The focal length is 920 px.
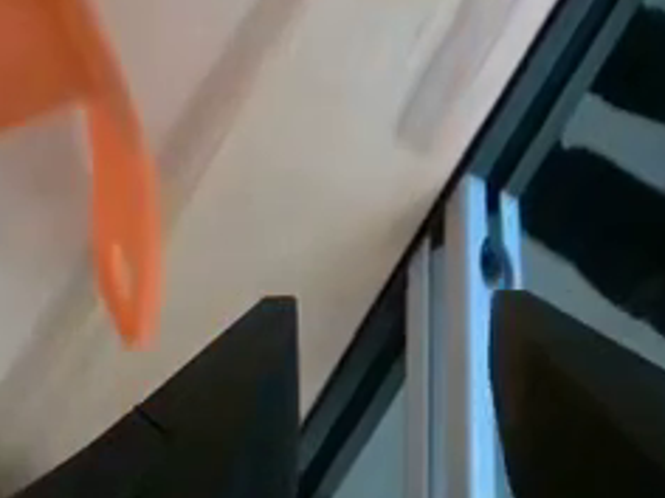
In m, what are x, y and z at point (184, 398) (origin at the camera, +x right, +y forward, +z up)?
(-0.013, 0.078, -0.012)

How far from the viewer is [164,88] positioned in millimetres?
176

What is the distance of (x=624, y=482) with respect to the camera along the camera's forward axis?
73 millimetres

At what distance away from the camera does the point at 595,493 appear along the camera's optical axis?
0.078m

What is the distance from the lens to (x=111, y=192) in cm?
17.9

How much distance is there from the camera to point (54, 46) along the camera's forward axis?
0.525 ft

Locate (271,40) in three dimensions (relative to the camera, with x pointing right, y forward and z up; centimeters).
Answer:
(-1.2, 18.2, 4.2)

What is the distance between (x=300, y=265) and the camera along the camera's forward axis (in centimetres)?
21.4

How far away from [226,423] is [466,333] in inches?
4.76

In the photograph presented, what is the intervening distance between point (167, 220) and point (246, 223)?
0.019 metres

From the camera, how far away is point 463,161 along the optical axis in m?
0.218

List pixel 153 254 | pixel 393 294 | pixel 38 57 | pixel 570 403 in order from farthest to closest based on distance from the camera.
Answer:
pixel 393 294, pixel 153 254, pixel 38 57, pixel 570 403

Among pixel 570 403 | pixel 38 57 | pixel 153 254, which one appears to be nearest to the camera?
pixel 570 403

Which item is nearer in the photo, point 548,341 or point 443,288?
point 548,341

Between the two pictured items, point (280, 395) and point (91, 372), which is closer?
point (280, 395)

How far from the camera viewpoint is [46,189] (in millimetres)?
174

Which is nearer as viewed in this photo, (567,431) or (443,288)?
(567,431)

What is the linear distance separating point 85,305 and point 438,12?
99 mm

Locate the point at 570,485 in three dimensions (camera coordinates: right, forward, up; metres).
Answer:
(0.021, 0.083, -0.021)

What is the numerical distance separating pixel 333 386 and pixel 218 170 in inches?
2.57

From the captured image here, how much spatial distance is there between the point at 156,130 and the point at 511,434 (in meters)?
0.106

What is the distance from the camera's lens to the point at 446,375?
18.7cm

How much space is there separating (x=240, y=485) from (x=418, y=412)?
0.411 ft
